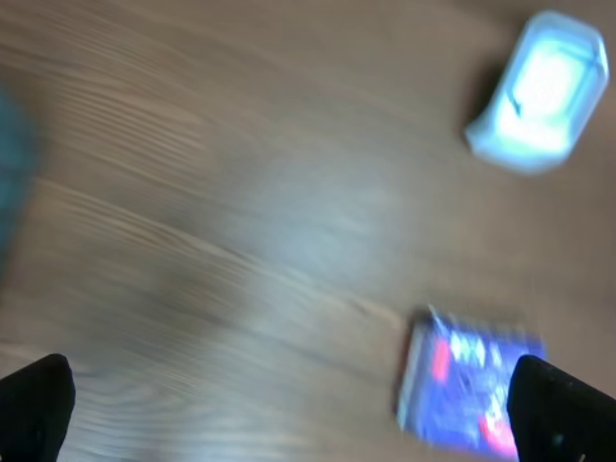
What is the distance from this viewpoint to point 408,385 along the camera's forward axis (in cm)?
45.9

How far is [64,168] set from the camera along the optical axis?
420 mm

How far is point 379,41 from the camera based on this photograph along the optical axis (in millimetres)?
498

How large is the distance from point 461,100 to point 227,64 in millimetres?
281

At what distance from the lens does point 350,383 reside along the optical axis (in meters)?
0.466

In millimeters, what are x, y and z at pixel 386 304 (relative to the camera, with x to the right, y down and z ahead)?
(89, 84, 480)

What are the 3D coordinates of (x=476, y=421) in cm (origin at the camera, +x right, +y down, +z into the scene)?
(17.1, 19.4, 43.1)

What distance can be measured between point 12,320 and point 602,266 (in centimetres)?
68.3

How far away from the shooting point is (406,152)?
49.6cm

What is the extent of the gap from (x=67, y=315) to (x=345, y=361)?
0.300 meters

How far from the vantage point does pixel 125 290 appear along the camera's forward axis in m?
0.425

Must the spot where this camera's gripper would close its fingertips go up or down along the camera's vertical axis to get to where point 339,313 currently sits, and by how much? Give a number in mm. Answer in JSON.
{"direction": "down", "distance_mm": 58}

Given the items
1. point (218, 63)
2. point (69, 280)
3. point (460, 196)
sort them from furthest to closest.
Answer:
point (460, 196) > point (218, 63) > point (69, 280)

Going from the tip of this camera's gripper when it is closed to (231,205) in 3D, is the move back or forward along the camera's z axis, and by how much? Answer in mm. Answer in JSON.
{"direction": "forward", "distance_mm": 357}

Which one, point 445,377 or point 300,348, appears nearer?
point 445,377

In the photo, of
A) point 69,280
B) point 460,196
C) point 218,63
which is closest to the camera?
point 69,280

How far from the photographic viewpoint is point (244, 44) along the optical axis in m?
0.466

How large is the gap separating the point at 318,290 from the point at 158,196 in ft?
0.662

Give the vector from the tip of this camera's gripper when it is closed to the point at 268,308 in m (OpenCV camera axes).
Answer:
(-0.037, 0.051, 0.358)

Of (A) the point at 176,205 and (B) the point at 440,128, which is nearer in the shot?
(A) the point at 176,205

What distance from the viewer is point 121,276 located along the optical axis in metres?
0.425

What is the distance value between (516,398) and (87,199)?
435mm

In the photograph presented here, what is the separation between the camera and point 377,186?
487 millimetres

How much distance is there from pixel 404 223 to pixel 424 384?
0.175m

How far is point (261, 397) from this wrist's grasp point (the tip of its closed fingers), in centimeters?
38.3

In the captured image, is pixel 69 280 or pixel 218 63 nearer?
pixel 69 280

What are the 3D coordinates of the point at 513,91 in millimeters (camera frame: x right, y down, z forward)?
(215, -146, 448)
